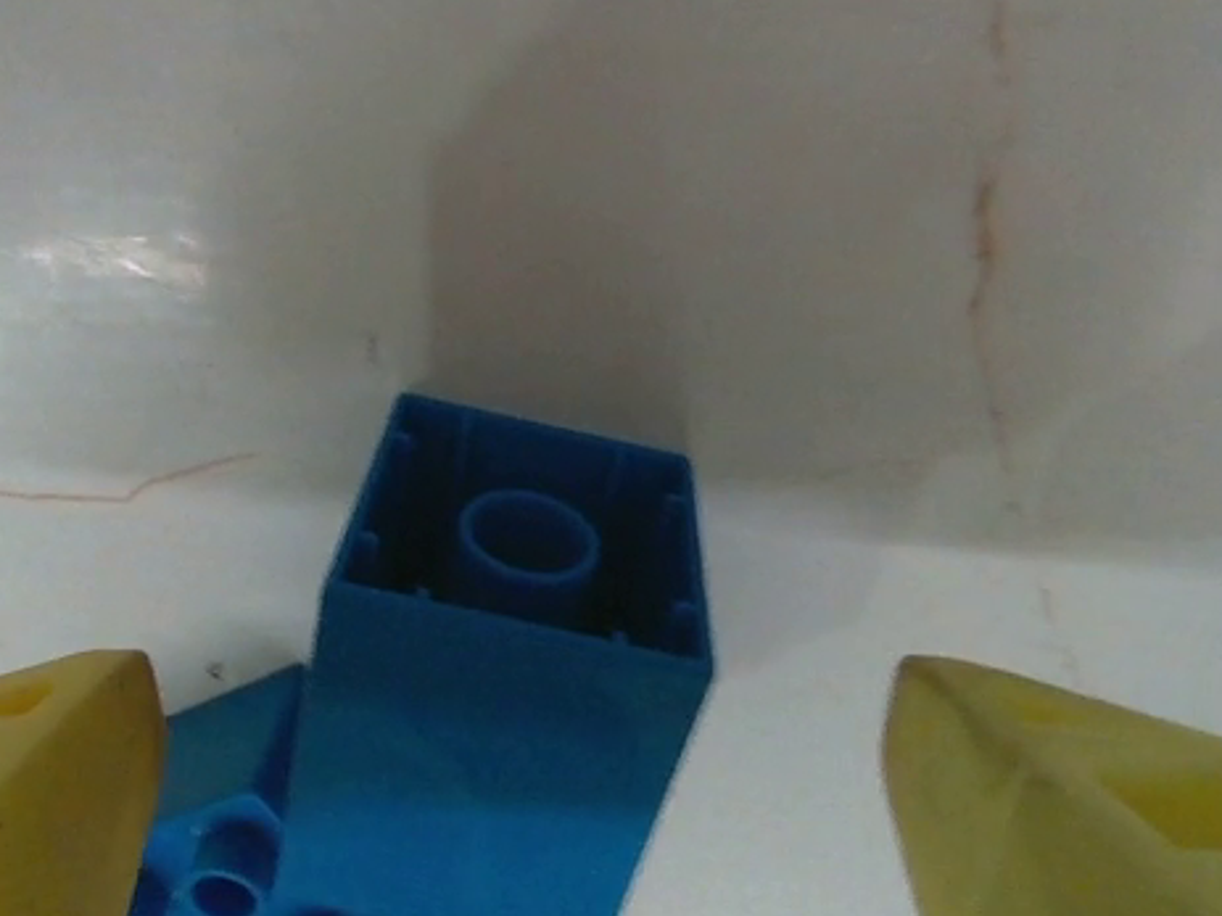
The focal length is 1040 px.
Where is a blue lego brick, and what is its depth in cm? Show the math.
Location: (508, 685)
Edge pixels: (317, 639), (693, 724)
Size in the image = sqrt((693 - 317)^2 + (724 - 639)^2) = 385 px
Actual size ≈ 3.1 cm
Depth = focal length * actual size / size in the image = 1040 * 3.1 / 385 = 8.4 cm
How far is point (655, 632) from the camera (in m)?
0.093
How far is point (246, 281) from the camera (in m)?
0.104
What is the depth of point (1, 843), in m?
0.068
